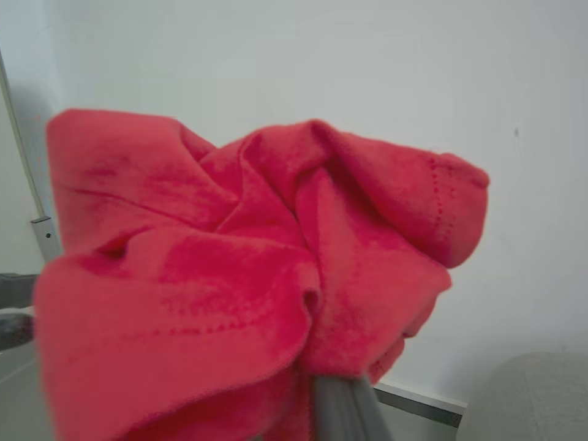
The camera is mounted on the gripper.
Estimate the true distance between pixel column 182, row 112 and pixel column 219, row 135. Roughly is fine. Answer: About 11 cm apart.
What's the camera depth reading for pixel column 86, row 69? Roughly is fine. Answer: The camera is 76 cm from pixel column 86, row 69.
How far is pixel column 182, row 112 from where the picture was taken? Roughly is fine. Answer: 67 cm from the camera.
